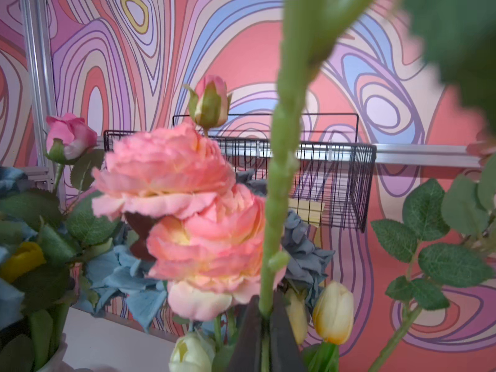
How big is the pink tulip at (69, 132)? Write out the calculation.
Physical span: about 5.5 cm
Edges: (67, 113), (74, 159)
Span in the image = sqrt((74 - 67)^2 + (159 - 113)^2) = 47 px
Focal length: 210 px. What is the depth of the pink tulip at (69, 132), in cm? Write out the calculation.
Distance = focal length * physical span / span in the image = 210 * 5.5 / 47 = 24.6 cm
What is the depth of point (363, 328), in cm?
42.0
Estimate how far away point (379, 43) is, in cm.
37.0
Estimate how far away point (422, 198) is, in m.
0.18
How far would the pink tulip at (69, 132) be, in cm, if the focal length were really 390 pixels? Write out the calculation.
Distance = focal length * physical span / span in the image = 390 * 5.5 / 47 = 45.6 cm
